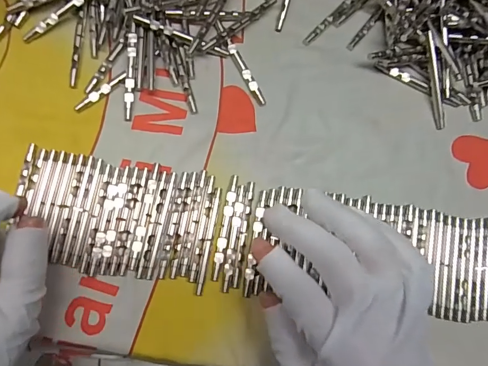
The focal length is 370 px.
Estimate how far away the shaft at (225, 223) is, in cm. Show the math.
Edges: (235, 174), (215, 281)
Real span ~ 7.0 cm
Span in the image = sqrt((235 - 215)**2 + (281 - 174)**2) = 109 px
Depth = focal length * real span / span in the image = 370 * 7.0 / 109 = 23.8 cm
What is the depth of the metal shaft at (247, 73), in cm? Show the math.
Edges: (227, 40), (263, 105)
Real span ~ 5.2 cm
Span in the image = sqrt((263 - 227)**2 + (105 - 40)**2) = 74 px
Depth = focal length * real span / span in the image = 370 * 5.2 / 74 = 26.0 cm
